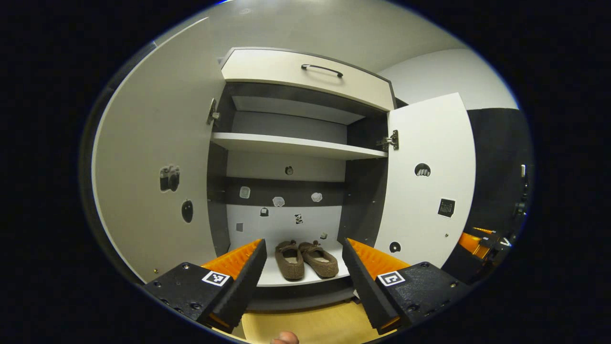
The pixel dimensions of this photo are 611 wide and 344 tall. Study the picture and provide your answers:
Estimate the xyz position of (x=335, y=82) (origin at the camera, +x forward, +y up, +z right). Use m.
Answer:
(0.319, 0.266, 0.077)

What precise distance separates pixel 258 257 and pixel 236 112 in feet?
1.778

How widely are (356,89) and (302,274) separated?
576 millimetres

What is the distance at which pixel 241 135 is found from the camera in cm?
29.0

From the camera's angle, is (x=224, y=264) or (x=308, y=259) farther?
(x=308, y=259)

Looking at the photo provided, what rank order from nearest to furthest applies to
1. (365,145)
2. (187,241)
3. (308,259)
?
(187,241)
(308,259)
(365,145)

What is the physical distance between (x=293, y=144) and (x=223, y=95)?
21.8cm

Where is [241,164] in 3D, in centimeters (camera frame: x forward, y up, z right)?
(51.4, 3.9, -23.1)

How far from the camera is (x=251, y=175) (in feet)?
1.722

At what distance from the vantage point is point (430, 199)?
0.239 meters

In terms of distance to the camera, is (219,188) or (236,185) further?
(236,185)

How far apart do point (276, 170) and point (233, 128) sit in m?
0.240

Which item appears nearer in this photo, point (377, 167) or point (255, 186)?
point (377, 167)

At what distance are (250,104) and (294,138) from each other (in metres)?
0.253

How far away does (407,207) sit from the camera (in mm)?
300

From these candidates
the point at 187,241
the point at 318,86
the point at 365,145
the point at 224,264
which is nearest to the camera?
the point at 224,264

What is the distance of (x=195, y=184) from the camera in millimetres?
196

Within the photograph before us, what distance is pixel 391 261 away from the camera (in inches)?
3.46

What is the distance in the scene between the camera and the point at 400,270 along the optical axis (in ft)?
0.217

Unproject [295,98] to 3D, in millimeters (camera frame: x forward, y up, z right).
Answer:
(371, 235, -28)

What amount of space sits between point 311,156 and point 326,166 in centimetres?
7.7

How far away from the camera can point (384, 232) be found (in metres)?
0.358

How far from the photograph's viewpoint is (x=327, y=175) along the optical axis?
1.978 ft
